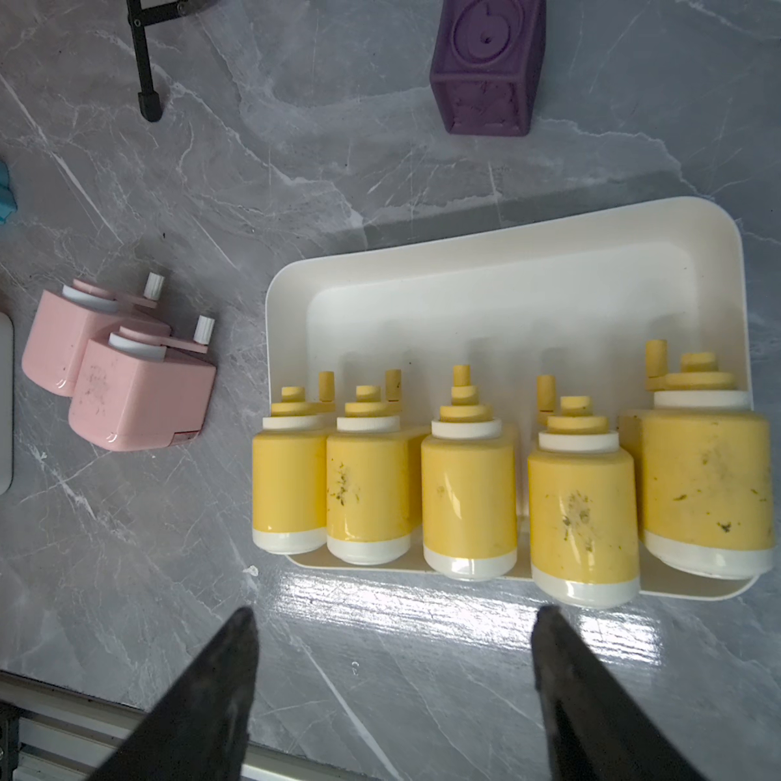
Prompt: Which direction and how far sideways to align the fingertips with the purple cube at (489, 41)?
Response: right 50 millimetres

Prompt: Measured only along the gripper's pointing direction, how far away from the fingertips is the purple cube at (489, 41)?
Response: ~232 millimetres

